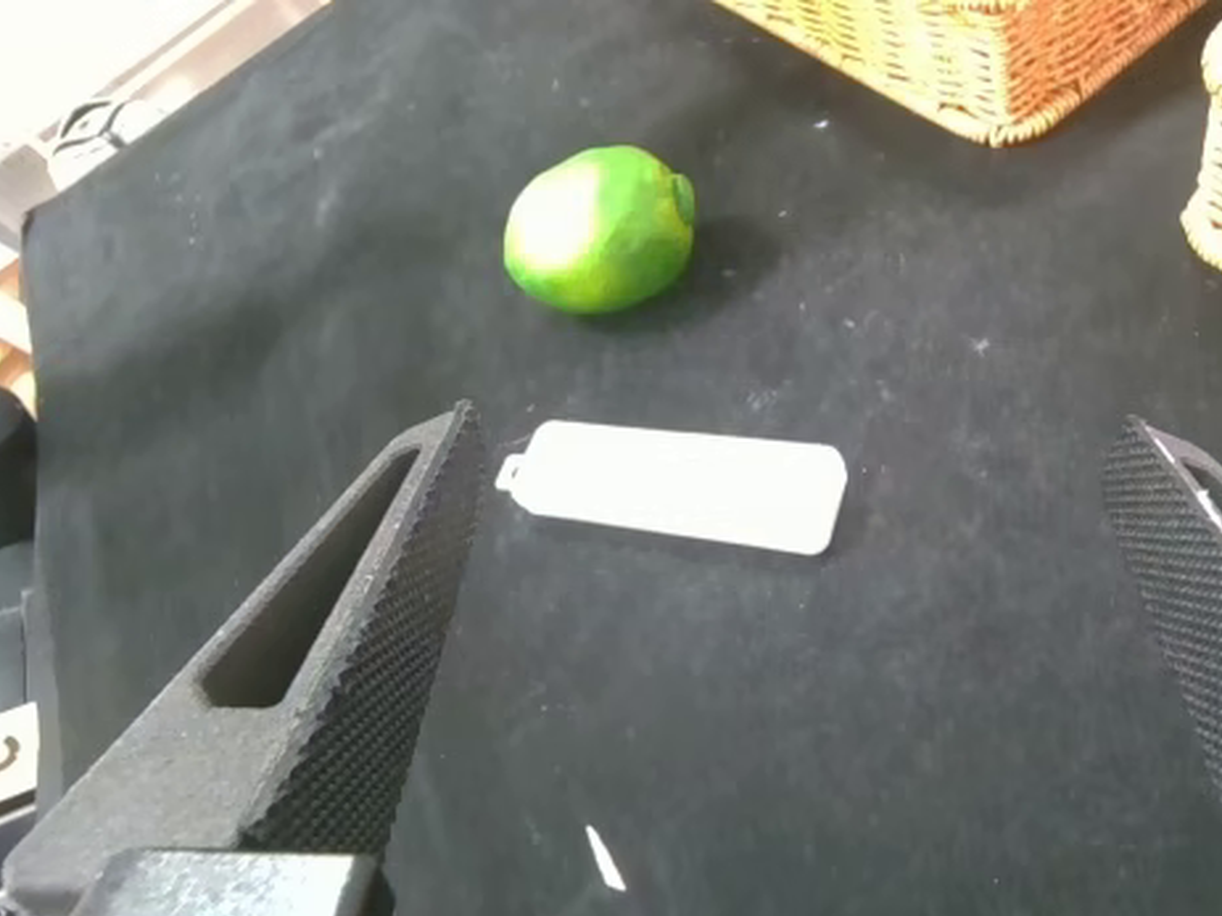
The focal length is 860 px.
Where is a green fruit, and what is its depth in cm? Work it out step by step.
Location: (597, 238)
Edge pixels: (508, 229), (692, 229)
Span in the image = 692 - 508 = 184 px
True span ≈ 7.5 cm
Distance = focal length * true span / span in the image = 860 * 7.5 / 184 = 35.1 cm
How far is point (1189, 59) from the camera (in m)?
0.341
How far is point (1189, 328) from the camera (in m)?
0.281
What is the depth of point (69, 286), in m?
0.572
